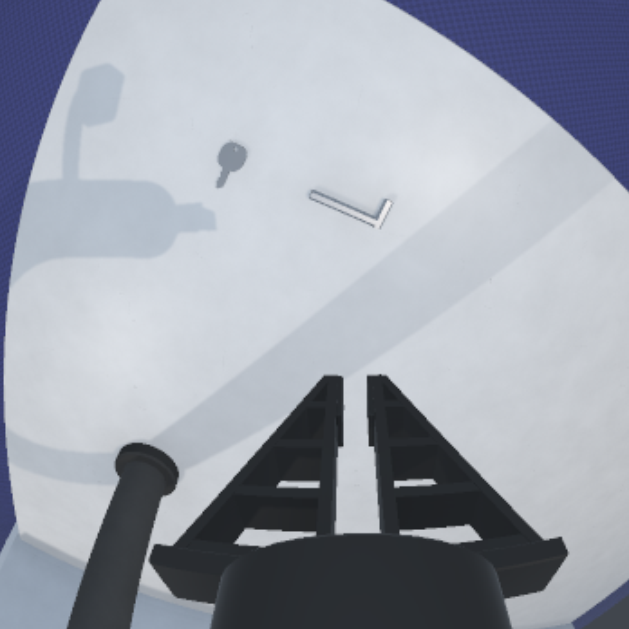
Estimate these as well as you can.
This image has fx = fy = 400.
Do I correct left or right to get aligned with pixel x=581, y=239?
Right.
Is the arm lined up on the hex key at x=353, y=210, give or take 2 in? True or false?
True.
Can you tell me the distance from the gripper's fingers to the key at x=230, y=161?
27.0 cm.
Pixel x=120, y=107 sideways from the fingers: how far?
Left by 21.9 cm.
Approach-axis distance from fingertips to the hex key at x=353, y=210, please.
24.2 cm.
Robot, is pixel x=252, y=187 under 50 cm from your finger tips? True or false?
True.
